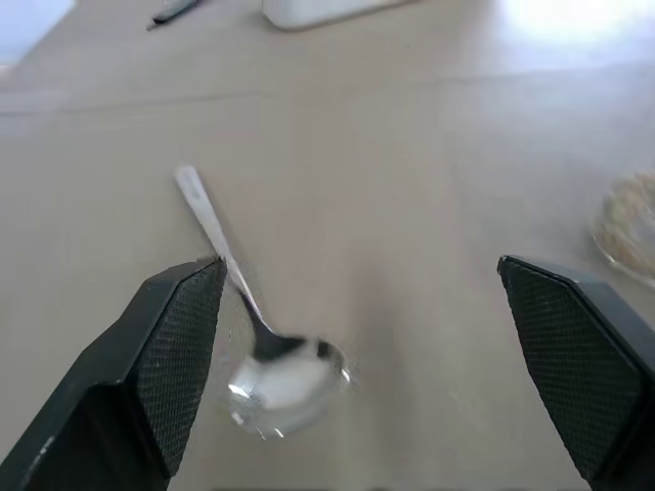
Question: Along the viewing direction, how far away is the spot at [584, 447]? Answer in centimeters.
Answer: 7 centimeters

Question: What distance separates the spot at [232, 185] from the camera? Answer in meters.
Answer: 0.21 meters

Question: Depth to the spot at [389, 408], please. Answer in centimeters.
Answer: 12 centimeters

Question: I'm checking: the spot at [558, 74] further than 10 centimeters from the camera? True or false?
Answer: True

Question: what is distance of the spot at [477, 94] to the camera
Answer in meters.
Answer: 0.24 meters

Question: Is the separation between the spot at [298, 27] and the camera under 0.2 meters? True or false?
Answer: False

